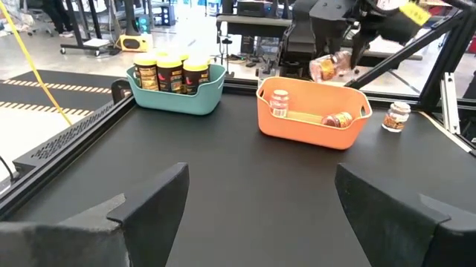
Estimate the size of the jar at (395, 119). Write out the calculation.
Physical span ≈ 6.6 cm
Edges: (390, 130), (403, 102)
Span in the image = √((403 − 390)² + (130 − 102)²) = 31 px
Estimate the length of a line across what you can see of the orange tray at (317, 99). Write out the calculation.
Physical span ≈ 19.2 cm
Edges: (257, 101), (365, 123)
Span in the image = √((365 − 257)² + (123 − 101)²) = 110 px
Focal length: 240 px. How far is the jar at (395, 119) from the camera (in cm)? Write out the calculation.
Distance = focal length × physical span / span in the image = 240 × 6.6 / 31 = 51.1 cm
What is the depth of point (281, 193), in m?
0.351
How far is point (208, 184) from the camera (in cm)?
35.7
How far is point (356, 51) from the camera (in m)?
0.364
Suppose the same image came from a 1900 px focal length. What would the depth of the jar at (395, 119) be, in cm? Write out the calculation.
Distance = focal length × physical span / span in the image = 1900 × 6.6 / 31 = 404.5 cm
